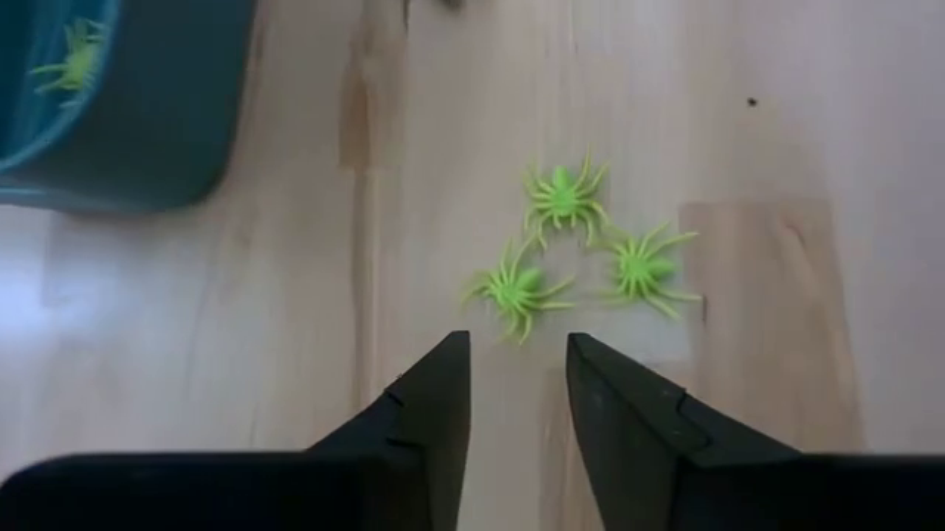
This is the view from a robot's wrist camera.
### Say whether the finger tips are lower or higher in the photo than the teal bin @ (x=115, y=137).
The finger tips are lower in the photo.

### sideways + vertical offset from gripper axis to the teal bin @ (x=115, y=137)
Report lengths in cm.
Move the gripper 10.0 cm left and 4.6 cm up.

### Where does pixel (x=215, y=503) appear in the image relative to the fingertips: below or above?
In the image, pixel (x=215, y=503) is below the fingertips.

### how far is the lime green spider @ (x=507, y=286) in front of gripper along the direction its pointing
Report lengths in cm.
Roughly 3.9 cm.

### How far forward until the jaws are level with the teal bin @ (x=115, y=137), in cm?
2.5 cm ahead.

